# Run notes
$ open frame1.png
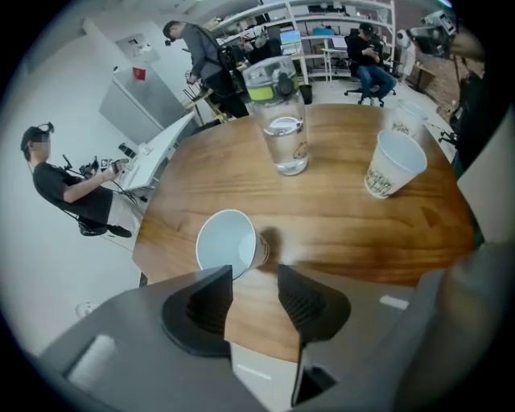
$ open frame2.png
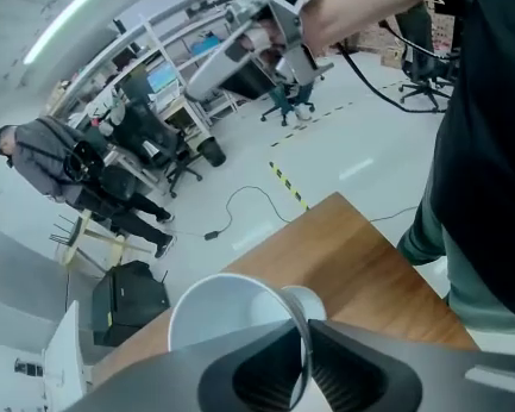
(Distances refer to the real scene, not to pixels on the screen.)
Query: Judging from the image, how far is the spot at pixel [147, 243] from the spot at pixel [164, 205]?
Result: 19.1 inches
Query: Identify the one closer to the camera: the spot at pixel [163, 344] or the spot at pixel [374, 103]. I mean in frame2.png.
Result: the spot at pixel [163, 344]
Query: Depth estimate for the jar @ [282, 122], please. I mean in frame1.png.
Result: 5.2 inches
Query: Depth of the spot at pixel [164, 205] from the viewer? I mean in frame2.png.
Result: 84.1 inches
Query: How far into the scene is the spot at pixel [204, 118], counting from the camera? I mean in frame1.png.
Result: 62.6 inches
